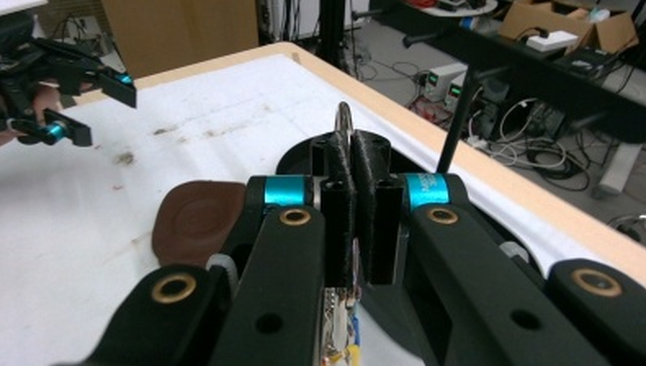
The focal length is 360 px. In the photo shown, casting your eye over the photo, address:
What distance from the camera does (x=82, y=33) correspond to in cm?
191.6

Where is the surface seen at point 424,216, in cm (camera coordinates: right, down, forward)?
(2.1, 0.7, 7.5)

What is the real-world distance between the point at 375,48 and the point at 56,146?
2.194m

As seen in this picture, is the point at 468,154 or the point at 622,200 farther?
the point at 622,200

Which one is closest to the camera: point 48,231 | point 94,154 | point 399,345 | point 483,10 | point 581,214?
point 399,345

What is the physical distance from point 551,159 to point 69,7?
253.7 cm

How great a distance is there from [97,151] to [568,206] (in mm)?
588

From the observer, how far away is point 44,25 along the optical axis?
1.880 meters

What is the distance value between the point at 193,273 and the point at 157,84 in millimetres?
659

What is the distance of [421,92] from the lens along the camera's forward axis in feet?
6.236

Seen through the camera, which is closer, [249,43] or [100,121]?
[100,121]

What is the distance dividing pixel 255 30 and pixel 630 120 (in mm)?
1972

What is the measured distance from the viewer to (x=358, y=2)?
2.308 m

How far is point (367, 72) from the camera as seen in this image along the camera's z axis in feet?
6.876

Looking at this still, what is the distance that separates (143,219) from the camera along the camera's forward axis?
0.372 metres

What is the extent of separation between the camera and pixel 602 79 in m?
1.473

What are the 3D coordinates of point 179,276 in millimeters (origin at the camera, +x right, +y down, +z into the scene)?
(-24, 16, 60)

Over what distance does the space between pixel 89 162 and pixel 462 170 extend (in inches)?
18.61

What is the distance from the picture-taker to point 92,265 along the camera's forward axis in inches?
12.95

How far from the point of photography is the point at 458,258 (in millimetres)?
62

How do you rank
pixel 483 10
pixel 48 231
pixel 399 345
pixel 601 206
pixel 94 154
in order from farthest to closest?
pixel 483 10
pixel 601 206
pixel 94 154
pixel 48 231
pixel 399 345

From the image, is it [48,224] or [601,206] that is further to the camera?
[601,206]

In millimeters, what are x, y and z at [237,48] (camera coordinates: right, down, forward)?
(-465, -737, 1924)
